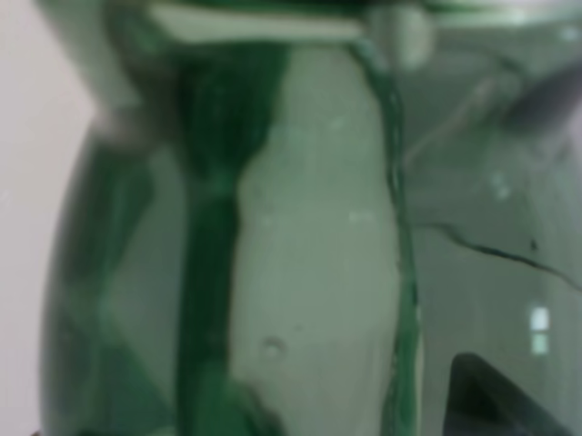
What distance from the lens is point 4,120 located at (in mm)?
156

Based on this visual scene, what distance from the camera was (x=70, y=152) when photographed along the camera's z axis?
180mm

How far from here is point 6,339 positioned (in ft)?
0.56

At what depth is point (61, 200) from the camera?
179mm

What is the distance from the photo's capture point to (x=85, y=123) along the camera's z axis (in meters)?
0.18

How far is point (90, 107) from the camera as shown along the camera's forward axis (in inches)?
7.27

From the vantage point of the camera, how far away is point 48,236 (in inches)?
6.97

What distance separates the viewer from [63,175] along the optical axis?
17.9 cm

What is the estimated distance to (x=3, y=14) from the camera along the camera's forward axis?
0.492 feet
